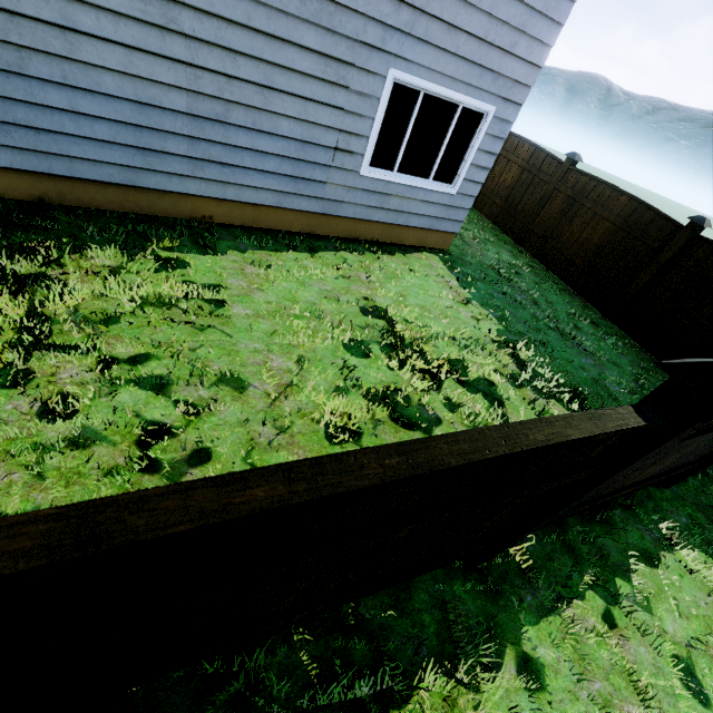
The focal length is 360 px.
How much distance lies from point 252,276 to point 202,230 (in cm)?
129

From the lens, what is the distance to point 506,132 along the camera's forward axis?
19.9 ft

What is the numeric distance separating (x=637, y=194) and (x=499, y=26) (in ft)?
116

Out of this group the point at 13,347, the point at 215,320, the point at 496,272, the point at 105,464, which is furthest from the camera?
the point at 496,272

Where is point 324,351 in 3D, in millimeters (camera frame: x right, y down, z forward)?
(-376, -59, 4227)

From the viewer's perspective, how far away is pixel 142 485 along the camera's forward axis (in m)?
2.61

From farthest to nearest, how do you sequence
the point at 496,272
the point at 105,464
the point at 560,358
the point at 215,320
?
1. the point at 496,272
2. the point at 560,358
3. the point at 215,320
4. the point at 105,464

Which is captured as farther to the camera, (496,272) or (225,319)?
(496,272)

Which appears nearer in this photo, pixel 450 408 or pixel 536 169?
pixel 450 408

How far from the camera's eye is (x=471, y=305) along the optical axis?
6.18m

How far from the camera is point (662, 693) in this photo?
2.64m

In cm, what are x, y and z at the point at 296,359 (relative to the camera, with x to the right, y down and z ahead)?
(-67, 3, 400)

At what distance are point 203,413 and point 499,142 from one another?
21.2 feet

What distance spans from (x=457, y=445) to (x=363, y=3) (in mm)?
5527

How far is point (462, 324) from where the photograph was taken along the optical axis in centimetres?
562

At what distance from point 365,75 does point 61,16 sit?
333 cm

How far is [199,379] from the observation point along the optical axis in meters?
3.34

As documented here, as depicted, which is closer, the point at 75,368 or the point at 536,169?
the point at 75,368

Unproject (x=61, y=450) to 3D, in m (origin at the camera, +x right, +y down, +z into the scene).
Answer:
(-2.16, 0.69, 2.62)

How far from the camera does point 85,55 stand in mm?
3783

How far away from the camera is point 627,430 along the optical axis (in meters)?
1.38

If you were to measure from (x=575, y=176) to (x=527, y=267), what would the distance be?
221 centimetres

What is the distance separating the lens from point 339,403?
3.72 meters
